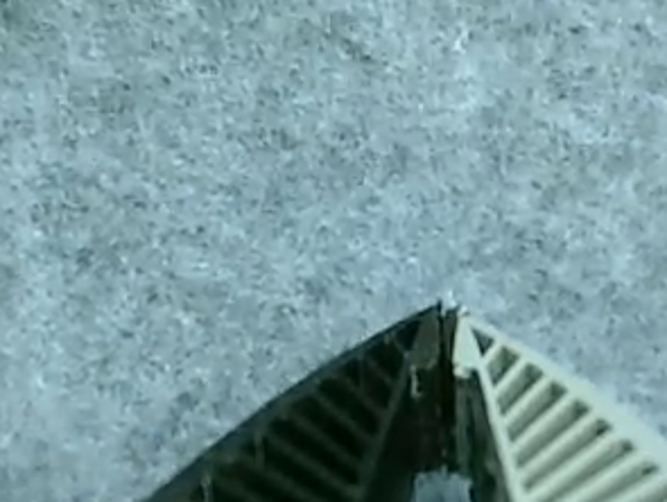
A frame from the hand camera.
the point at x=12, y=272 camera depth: 148 mm.
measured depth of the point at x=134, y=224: 141 mm.
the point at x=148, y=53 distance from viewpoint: 140 mm.
